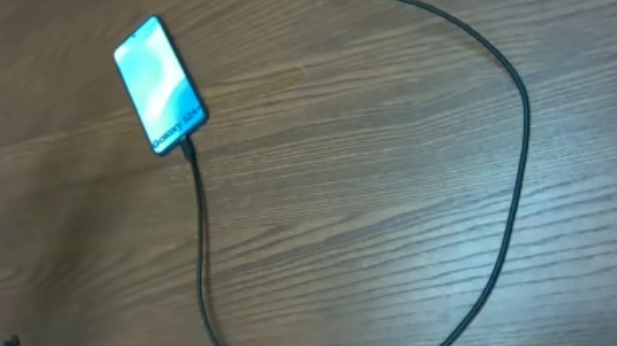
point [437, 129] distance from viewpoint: 44 cm
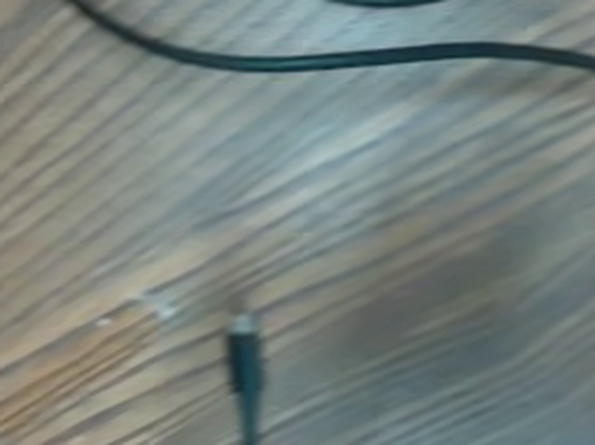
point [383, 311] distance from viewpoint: 26 cm
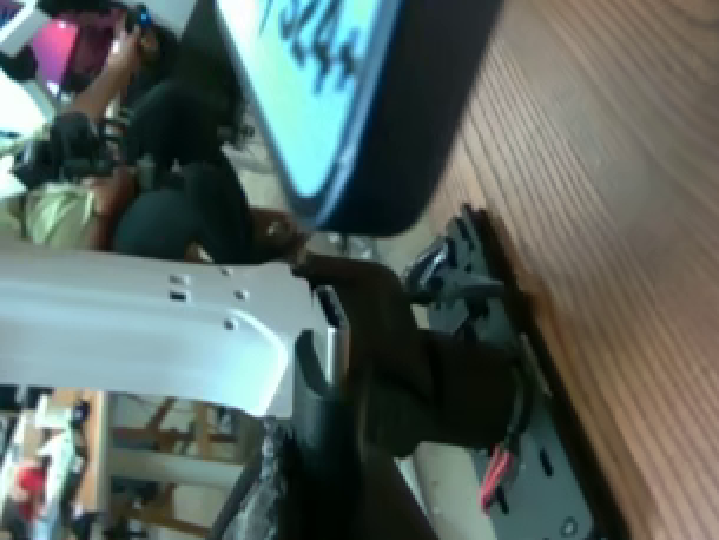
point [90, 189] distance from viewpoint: 173 cm
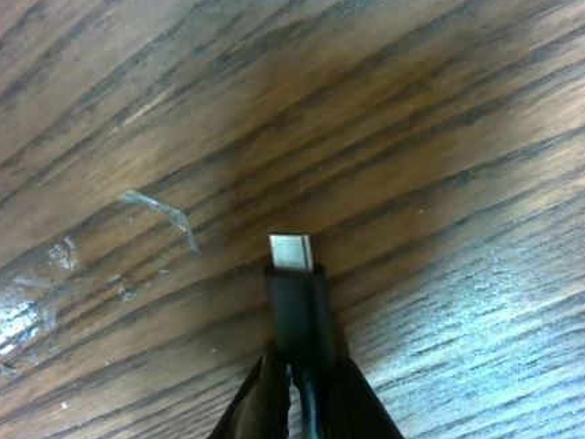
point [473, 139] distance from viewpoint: 8 cm
